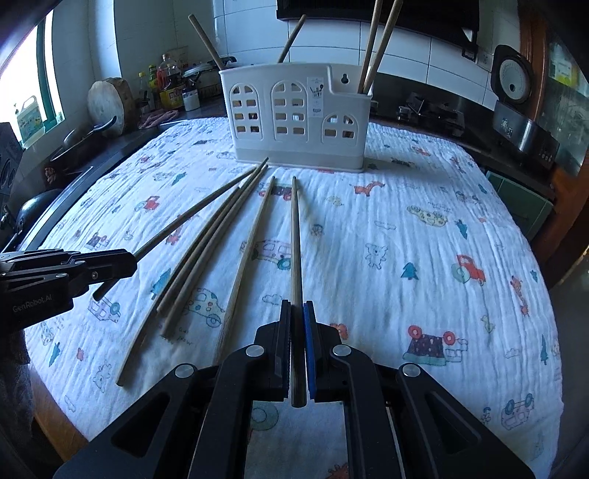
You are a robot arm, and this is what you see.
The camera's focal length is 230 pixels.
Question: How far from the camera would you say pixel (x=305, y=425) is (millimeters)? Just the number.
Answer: 103

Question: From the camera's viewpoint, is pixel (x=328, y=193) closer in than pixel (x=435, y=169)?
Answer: yep

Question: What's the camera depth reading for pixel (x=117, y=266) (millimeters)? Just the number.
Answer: 124

